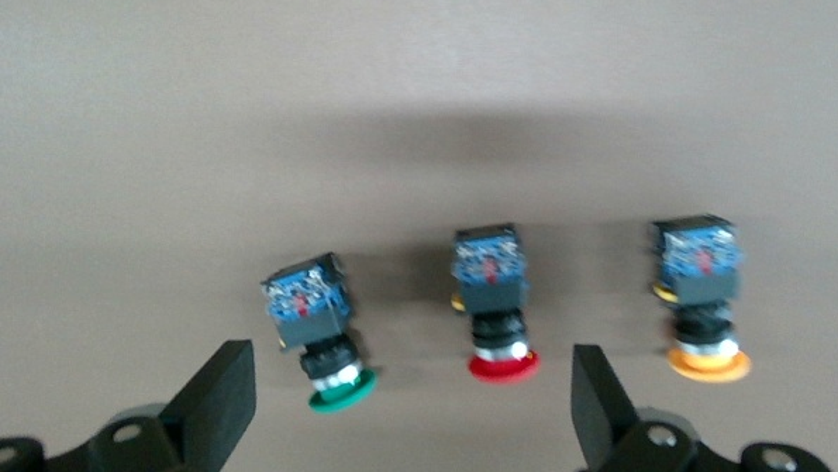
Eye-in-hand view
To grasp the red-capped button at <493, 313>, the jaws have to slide right.
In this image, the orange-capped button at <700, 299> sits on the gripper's right.
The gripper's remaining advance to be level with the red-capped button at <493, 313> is five inches.
